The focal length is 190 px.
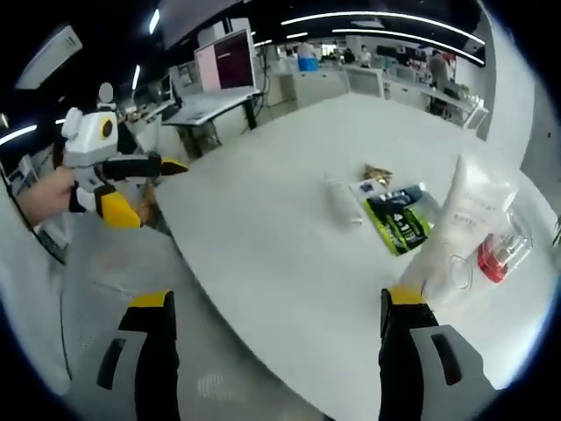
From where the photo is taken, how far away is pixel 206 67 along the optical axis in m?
0.565

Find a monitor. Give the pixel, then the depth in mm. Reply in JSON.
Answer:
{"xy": [231, 60], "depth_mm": 479}

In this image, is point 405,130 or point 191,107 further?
point 191,107

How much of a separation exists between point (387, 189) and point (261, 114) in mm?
3291

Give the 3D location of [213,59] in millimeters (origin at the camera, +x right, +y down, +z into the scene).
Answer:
(-252, -598, 515)

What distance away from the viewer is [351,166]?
37.8 centimetres

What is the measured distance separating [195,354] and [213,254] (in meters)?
0.157

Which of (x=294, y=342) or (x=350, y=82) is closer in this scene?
(x=294, y=342)

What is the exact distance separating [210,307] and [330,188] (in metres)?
0.283

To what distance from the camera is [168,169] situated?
0.250 meters

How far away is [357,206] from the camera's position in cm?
29.7

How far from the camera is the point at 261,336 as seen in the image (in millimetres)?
181

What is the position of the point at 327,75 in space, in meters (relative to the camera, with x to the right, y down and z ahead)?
(0.684, -1.861, 1.991)

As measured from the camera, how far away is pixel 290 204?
0.325m

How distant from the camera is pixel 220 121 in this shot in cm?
176.4

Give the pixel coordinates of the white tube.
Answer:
(463, 230)

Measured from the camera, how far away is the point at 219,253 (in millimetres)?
276

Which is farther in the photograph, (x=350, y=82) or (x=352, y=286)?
(x=350, y=82)

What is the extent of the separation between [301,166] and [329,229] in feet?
0.607
